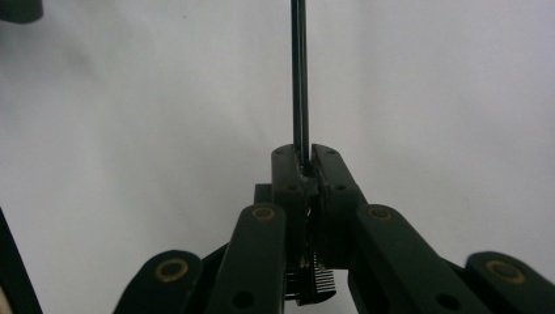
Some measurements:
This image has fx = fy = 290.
**From the camera, how far is the spot at (347, 134)? (Unit: millimetres) Return JSON.**
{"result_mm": 157}

**Measure the straight-line distance from the spot at (445, 178) to the spot at (352, 132). (Unit: millimetres) Return JSON.**
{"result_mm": 53}

**ok so the spot at (29, 63) and the spot at (159, 238), which one is further away from the camera in this shot
Return JSON.**
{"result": "spot at (29, 63)"}

**What distance separates the spot at (445, 178) from the camera? (Unit: millimetres) Return JSON.**
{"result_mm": 147}

**Compute the norm of the vector from the spot at (347, 134) to the spot at (441, 211). (Unit: millimetres) Return JSON.**
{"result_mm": 62}

**distance camera the spot at (352, 132)
(Unit: millimetres) Return JSON.**
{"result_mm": 156}

**How far from the spot at (159, 238) is the spot at (29, 63)? (Unit: millimetres) Return JSON.**
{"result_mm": 152}

**How far does the spot at (422, 121) lie from the point of view of this shot? (Unit: millimetres) Return JSON.**
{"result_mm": 152}

